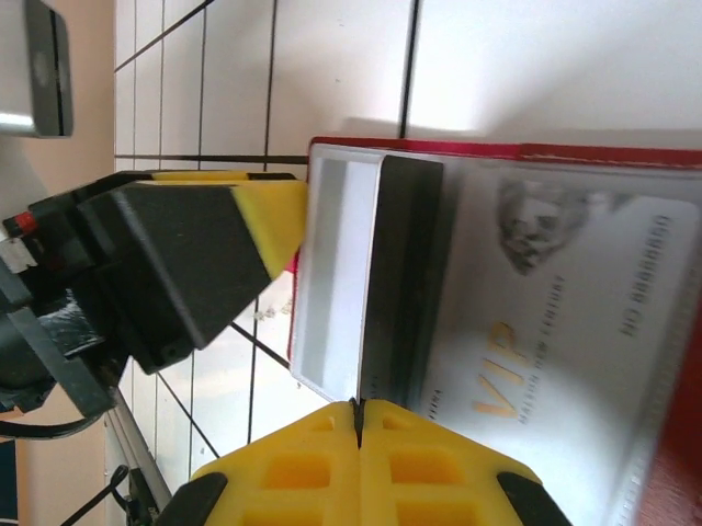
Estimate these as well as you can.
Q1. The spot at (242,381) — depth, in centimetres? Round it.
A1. 26 cm

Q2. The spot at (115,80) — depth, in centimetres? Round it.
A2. 52 cm

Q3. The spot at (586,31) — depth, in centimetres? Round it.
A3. 10 cm

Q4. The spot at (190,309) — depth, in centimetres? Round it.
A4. 15 cm

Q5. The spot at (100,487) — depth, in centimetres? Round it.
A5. 68 cm

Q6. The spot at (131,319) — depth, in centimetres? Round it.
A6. 15 cm

